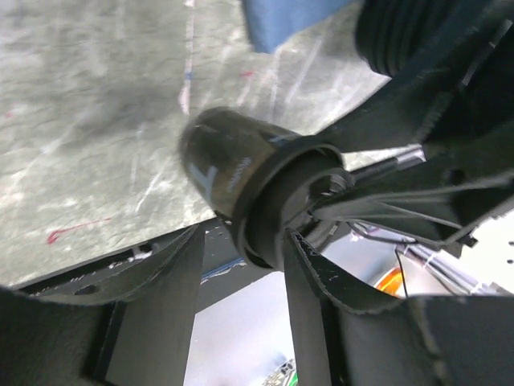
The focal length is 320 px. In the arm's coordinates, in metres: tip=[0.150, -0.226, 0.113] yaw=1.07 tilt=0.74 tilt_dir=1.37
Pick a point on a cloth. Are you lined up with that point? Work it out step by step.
Cloth: pixel (274, 20)
Going straight down, the gripper lands at: (146, 145)
Error right in the image ≈ 0.094 m
Error up in the image ≈ 0.068 m
Image right, in the arm's axes = (cos(yaw), sin(yaw)) = (cos(1.07), sin(1.07)) = (0.480, 0.877)
Image up, in the arm's axes = (-sin(yaw), cos(yaw)) = (-0.877, 0.480)
Move = error right * image right + error up * image up = 0.094 * (0.480, 0.877) + 0.068 * (-0.877, 0.480) = (-0.015, 0.115) m
New position = tip + move = (0.150, -0.226) + (-0.015, 0.115) = (0.135, -0.111) m
Distance to move = sqrt((-0.015)^2 + 0.115^2) = 0.116 m
Lined up (within 0.02 m)? 0.116 >= 0.02, so no
